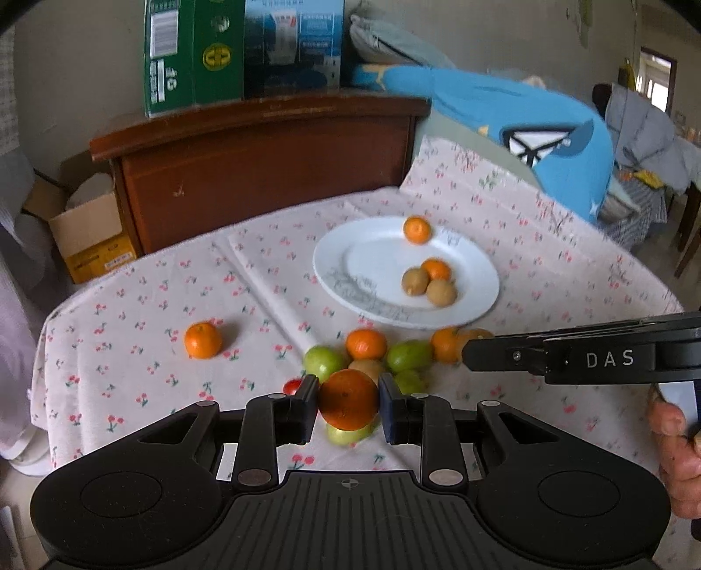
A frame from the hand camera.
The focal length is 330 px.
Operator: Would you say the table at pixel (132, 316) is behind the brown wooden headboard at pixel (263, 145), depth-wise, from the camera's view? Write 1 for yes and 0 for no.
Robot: 0
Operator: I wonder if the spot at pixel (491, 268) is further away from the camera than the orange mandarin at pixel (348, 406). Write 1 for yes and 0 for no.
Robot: 1
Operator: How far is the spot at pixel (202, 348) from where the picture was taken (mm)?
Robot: About 243 mm.
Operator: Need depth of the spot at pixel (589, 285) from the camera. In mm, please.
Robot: About 357 mm.
